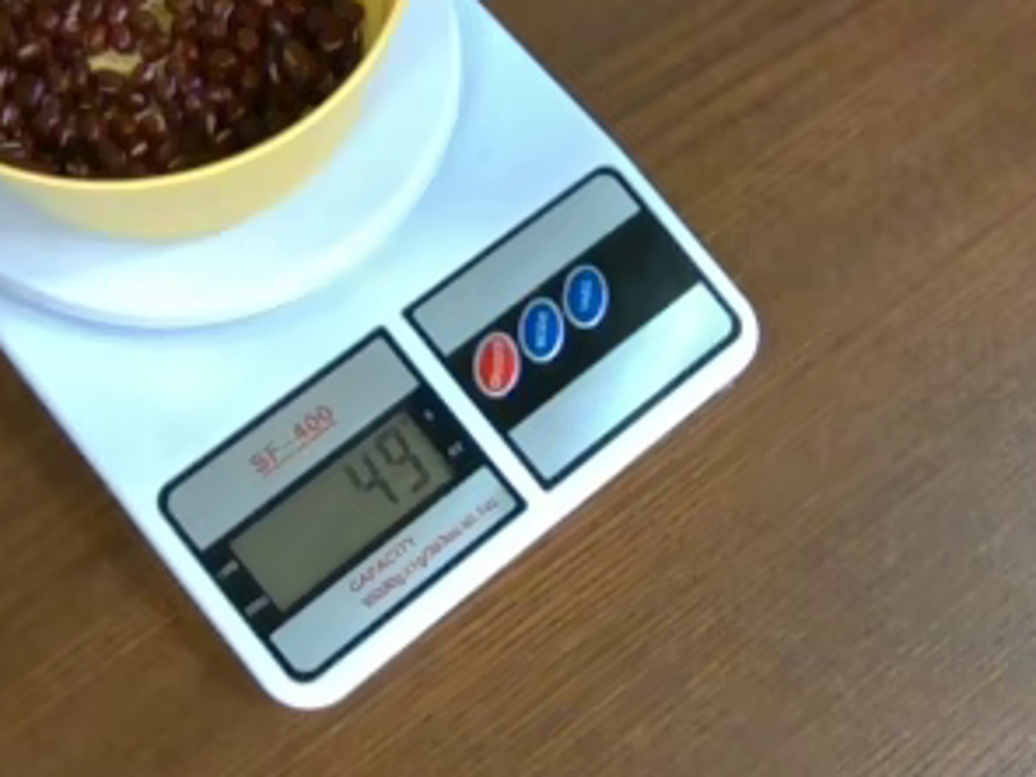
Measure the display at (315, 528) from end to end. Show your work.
True size ≈ 5.2 cm
Endpoints: (254, 576), (429, 442)
Size in pixels = √((429 - 254)² + (576 - 442)²) = 220 px
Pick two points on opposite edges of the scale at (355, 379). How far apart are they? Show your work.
True size ≈ 15.1 cm
Endpoints: (70, 437), (536, 68)
Size in pixels = √((536 - 70)² + (437 - 68)²) = 594 px
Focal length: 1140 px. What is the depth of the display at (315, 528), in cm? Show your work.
Depth = focal length × true size / size in pixels = 1140 × 5.2 / 220 = 26.9 cm
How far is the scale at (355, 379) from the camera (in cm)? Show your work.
Depth = focal length × true size / size in pixels = 1140 × 15.1 / 594 = 29.0 cm
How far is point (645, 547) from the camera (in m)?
0.286
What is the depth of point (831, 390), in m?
0.300
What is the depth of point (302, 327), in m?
0.273
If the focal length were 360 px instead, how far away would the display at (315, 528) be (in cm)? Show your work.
Depth = focal length × true size / size in pixels = 360 × 5.2 / 220 = 8.5 cm
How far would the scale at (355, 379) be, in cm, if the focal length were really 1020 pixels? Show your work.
Depth = focal length × true size / size in pixels = 1020 × 15.1 / 594 = 25.9 cm
